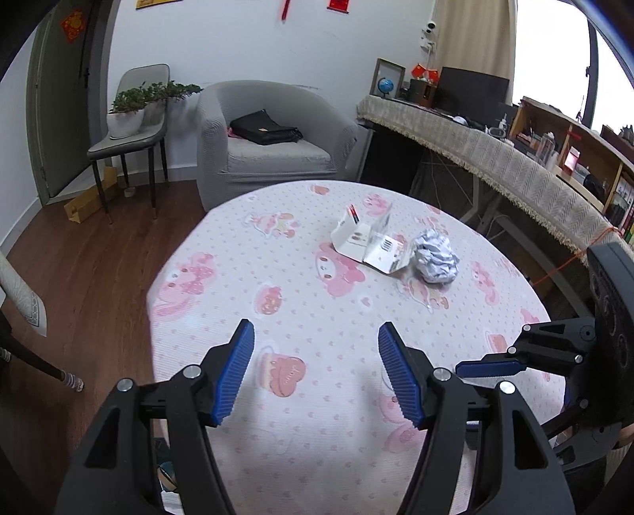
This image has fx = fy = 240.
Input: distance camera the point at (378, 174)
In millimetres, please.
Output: 1533 millimetres
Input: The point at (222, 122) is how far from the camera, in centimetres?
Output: 73.7 centimetres
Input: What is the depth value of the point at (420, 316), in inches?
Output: 8.0 inches
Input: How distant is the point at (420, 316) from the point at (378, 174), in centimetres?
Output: 151.4 centimetres
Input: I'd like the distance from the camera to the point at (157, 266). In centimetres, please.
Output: 84.3 centimetres
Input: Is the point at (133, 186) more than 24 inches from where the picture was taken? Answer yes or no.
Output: yes
